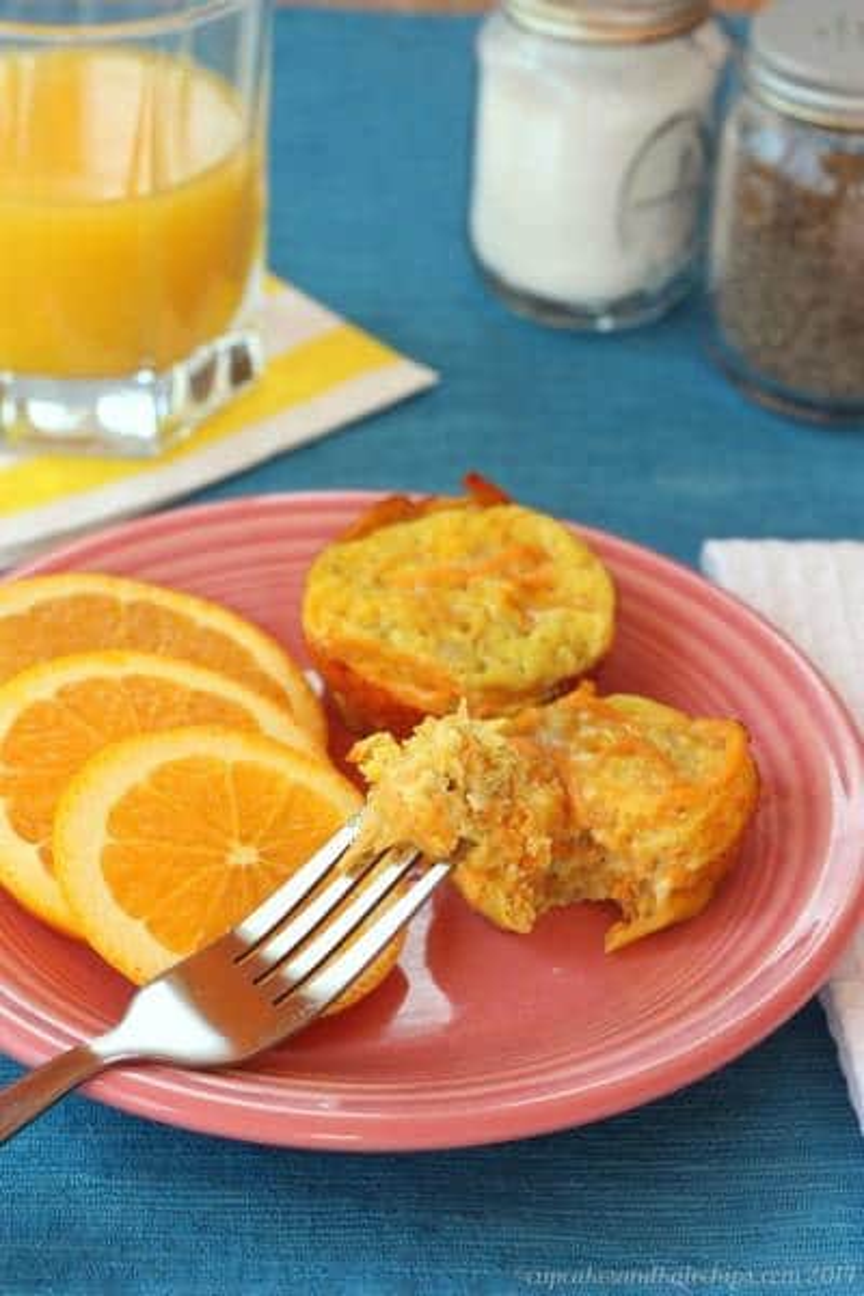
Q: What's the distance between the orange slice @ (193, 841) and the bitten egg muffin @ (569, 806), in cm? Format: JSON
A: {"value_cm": 8}
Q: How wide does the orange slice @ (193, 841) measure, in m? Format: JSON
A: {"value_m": 0.07}
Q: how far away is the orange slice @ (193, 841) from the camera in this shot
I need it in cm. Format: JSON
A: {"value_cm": 68}
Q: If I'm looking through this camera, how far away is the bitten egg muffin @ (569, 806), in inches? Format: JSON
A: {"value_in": 27}
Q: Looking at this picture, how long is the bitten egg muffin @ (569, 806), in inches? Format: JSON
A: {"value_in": 3}
